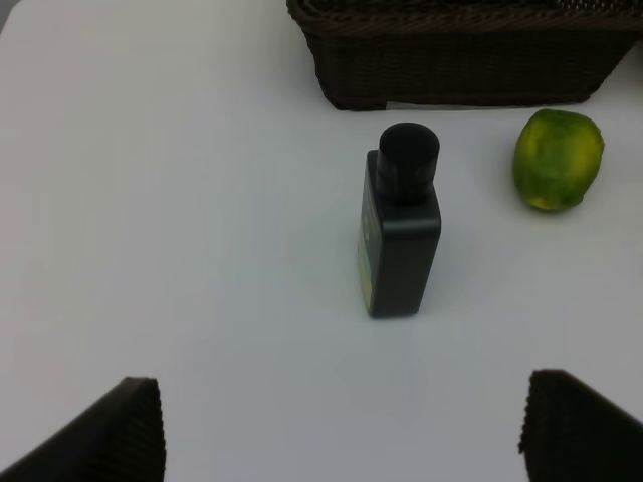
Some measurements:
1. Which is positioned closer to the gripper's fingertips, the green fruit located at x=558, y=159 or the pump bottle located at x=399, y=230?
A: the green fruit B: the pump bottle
B
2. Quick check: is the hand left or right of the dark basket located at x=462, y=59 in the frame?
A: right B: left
B
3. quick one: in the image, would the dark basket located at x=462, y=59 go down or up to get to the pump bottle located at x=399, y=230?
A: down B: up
A
